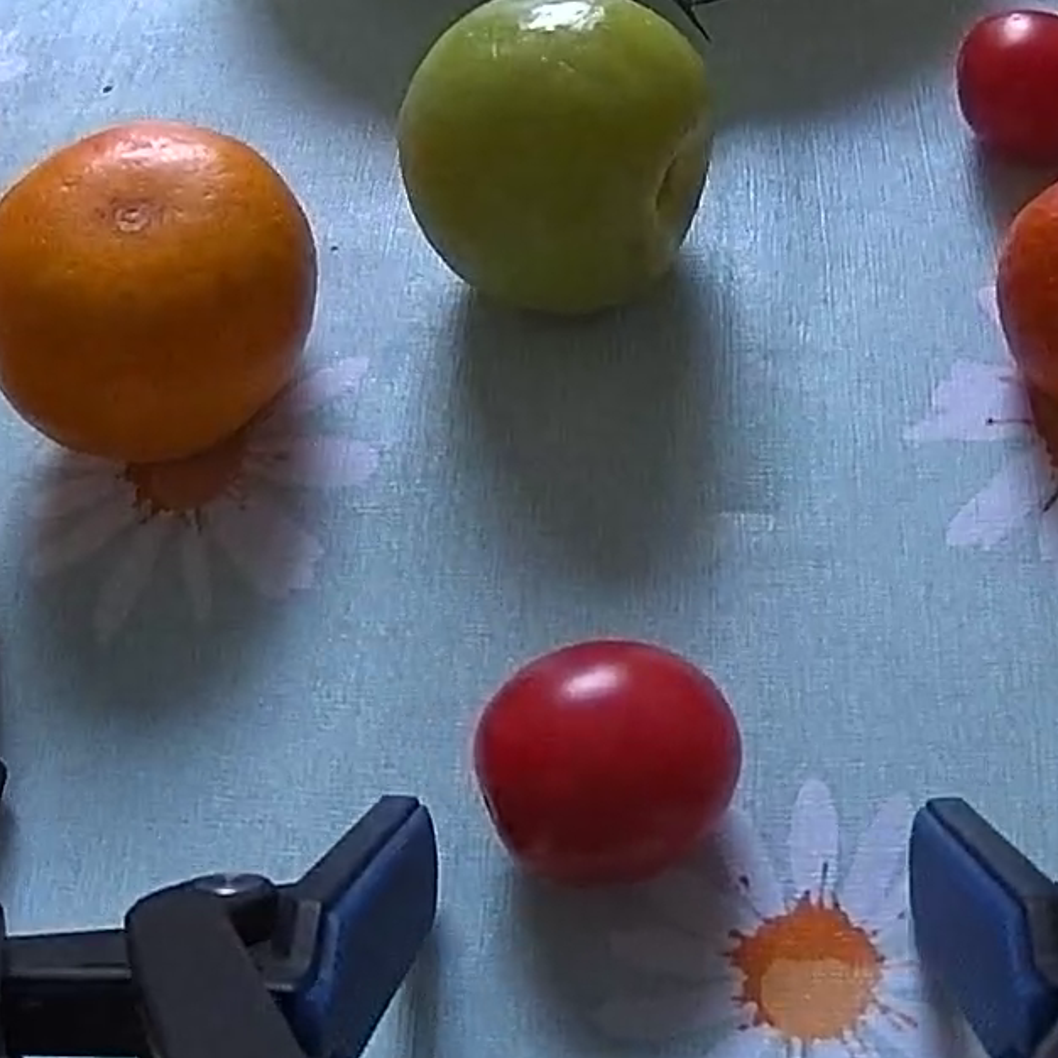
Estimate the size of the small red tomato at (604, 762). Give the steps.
Real size: about 3.3 cm
Opposite edges: (492, 819), (727, 701)
Size in pixels = sqrt((727 - 492)^2 + (819 - 701)^2) = 263 px
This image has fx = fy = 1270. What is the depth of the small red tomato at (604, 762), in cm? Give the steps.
Depth = focal length * real size / size in pixels = 1270 * 3.3 / 263 = 15.9 cm
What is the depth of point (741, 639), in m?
0.183
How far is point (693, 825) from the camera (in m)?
0.154
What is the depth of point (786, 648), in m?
0.183
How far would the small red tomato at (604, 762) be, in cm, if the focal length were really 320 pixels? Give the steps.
Depth = focal length * real size / size in pixels = 320 * 3.3 / 263 = 4.0 cm
